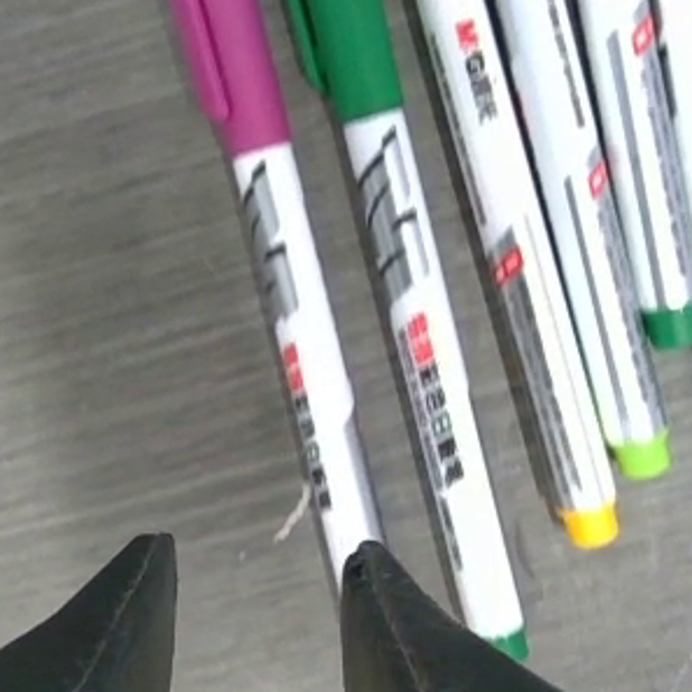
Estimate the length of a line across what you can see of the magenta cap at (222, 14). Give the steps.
Real size ≈ 1.3 cm
Edge pixels: (180, 25), (259, 5)
Size in pixels = sqrt((259 - 180)^2 + (25 - 5)^2) = 81 px
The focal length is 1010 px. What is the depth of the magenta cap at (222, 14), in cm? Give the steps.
Distance = focal length * real size / size in pixels = 1010 * 1.3 / 81 = 16.2 cm
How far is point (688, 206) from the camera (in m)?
0.16
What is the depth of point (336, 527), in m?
0.17
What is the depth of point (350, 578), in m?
0.13
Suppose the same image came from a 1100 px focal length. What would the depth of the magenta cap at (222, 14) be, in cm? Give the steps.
Distance = focal length * real size / size in pixels = 1100 * 1.3 / 81 = 17.7 cm
